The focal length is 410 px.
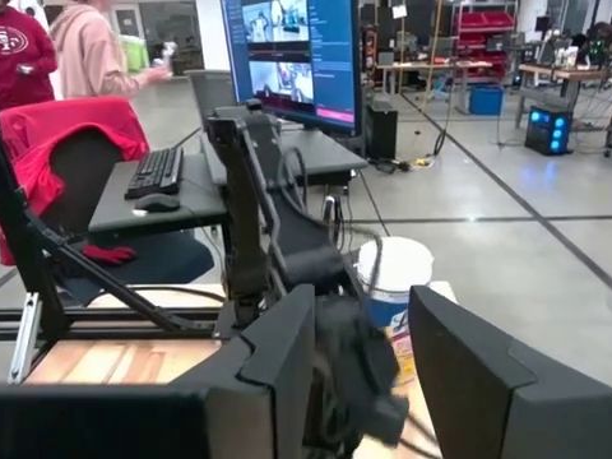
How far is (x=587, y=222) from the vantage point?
3.09 m

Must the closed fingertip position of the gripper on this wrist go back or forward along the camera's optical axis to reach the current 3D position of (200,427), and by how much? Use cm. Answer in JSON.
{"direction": "back", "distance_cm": 7.2}

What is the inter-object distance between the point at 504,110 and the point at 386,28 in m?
2.23

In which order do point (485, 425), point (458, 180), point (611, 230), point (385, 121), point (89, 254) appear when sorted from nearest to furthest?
1. point (485, 425)
2. point (89, 254)
3. point (611, 230)
4. point (458, 180)
5. point (385, 121)

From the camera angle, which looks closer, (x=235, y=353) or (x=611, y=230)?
(x=235, y=353)

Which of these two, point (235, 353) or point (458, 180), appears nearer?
point (235, 353)

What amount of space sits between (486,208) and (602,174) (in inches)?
63.69

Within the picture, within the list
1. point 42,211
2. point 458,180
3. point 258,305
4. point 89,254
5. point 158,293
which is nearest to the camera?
point 258,305

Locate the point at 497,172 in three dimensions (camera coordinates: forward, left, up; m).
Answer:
(4.170, -1.982, 0.586)

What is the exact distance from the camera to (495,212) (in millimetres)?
3330

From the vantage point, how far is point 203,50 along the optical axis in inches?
204.48

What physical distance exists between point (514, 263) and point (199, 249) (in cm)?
201.2

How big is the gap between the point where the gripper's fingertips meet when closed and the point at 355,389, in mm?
255

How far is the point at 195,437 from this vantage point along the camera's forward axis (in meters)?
0.04

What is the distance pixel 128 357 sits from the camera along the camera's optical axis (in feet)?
2.44

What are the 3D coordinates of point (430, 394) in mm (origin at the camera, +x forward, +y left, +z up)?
(87, -27, -35)

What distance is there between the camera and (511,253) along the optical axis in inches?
108.01

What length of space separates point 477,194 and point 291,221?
361.9cm

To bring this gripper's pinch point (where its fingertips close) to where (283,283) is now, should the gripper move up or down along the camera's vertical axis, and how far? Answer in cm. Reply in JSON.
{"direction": "down", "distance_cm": 3.3}

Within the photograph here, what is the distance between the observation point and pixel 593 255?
104.29 inches

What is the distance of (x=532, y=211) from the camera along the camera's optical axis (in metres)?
3.33

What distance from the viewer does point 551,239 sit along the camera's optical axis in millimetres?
2892

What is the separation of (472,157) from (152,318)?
4.57 metres

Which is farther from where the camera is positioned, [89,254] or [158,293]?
[89,254]

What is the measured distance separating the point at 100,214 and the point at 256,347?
1211 millimetres

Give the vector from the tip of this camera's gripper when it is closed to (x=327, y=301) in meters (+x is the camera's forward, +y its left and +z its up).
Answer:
(0.271, -0.005, -0.047)

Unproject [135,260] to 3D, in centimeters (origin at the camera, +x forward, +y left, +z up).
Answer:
(166.5, 67.4, -12.4)
